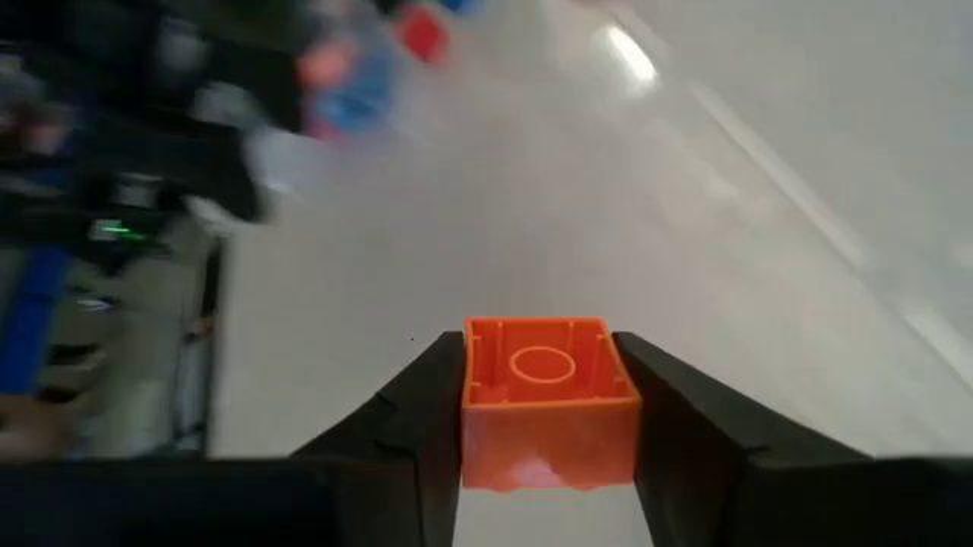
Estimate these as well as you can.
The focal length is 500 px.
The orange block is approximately 0.030 m in width.
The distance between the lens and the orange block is 0.092 m.
